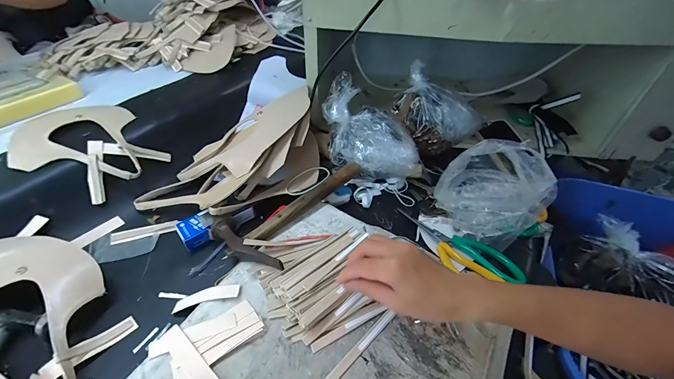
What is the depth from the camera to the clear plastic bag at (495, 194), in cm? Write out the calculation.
Edge pixels: (453, 227), (538, 152)
Physical size across the view ~ 15.6 cm
Apparent size = sqrt((538 - 453)**2 + (227 - 152)**2) = 113 px
Focal length ~ 320 px
Depth = focal length * physical size / apparent size = 320 * 15.6 / 113 = 44.2 cm
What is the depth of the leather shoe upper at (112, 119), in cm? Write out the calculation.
Edge pixels: (7, 149), (171, 160)
Physical size across the view ~ 26.0 cm
Apparent size = sqrt((171 - 7)**2 + (160 - 149)**2) = 164 px
Depth = focal length * physical size / apparent size = 320 * 26.0 / 164 = 50.7 cm
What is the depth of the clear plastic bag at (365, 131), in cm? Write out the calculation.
Edge pixels: (330, 89), (421, 174)
Physical size across the view ~ 20.6 cm
Apparent size = sqrt((421 - 330)**2 + (174 - 89)**2) = 125 px
Depth = focal length * physical size / apparent size = 320 * 20.6 / 125 = 52.7 cm
